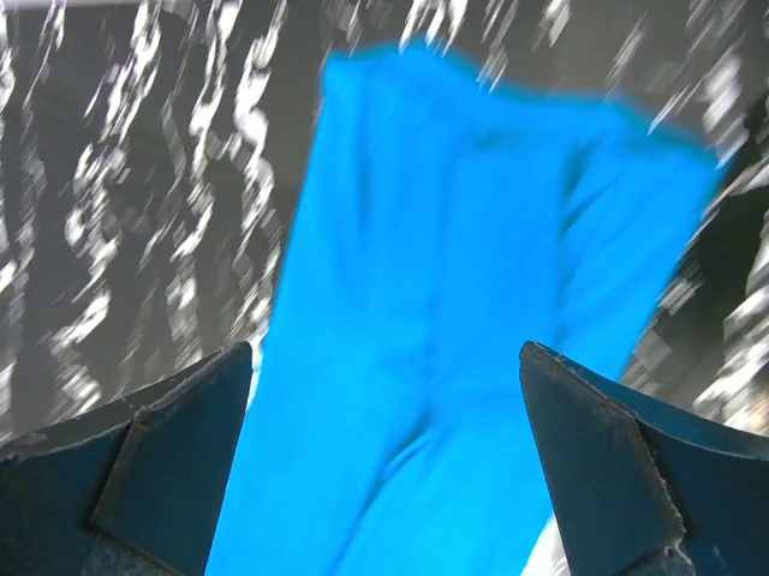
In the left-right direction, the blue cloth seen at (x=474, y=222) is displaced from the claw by 0.056 meters right.
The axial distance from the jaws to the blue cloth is 0.146 meters.
